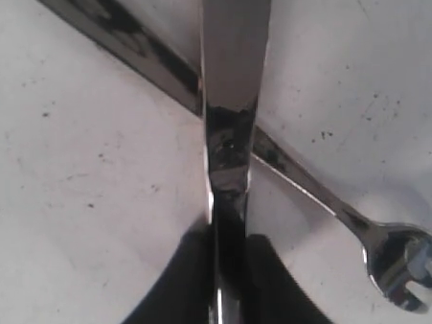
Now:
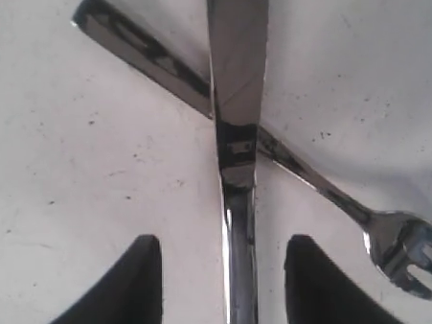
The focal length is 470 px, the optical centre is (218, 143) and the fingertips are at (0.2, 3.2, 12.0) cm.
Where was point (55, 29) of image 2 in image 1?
out of view
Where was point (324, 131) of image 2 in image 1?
[325, 131]
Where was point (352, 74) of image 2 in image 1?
[361, 65]
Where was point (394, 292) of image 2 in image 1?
[385, 306]
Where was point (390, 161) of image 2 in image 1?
[395, 166]
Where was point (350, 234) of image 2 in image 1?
[346, 246]
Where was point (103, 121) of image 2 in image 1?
[61, 112]
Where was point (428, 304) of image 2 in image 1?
[419, 317]
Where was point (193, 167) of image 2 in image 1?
[171, 170]
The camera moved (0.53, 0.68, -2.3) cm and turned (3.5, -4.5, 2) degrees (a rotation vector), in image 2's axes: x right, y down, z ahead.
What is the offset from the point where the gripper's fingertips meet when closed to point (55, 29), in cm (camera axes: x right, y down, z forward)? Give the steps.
In image 1: out of view, so can't triangulate
Estimated depth ≈ 11.7 cm
Right of the camera = (x − centre x) × depth / focal length = (55 − 218) × 11.7 / 470 = -4.1 cm
Down from the camera = (y − centre y) × depth / focal length = (29 − 143) × 11.7 / 470 = -2.8 cm
Offset = (right, down, depth) − fingertips = (-4.1, -2.8, 11.7) − (0.2, 3.2, 12.0) = (-4.3, -6.0, -0.3) cm
Would the fingertips close on that exact spot? no
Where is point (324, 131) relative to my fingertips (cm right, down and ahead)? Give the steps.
In image 1: (325, 131)
Lens distortion: small
Corrected for the turn = (325, 131) rotated by (-3.5, 4.5, -2) degrees = (365, 155)
Disparity in x = 365 − 324 = 41 px
Pixels from centre = 365 − 218 = 147 px
Depth = (focal length × move right − pixels from centre × move ahead) / disparity = (470 × 0.53 − 147 × (-2.3)) / 41 = (249.1 − (-338.1)) / 41 = 587.2 / 41 = 14.3 cm
Right of the camera = (x − centre x) × depth / focal length = (324 − 218) × 14.3 / 470 = 3.2 cm
Down from the camera = (y − centre y) × depth / focal length = (131 − 143) × 14.3 / 470 = -0.4 cm
Offset = (right, down, depth) − fingertips = (3.2, -0.4, 14.3) − (0.2, 3.2, 12.0) = (3.0, -3.6, 2.3) cm
Would the fingertips close on that exact spot? no
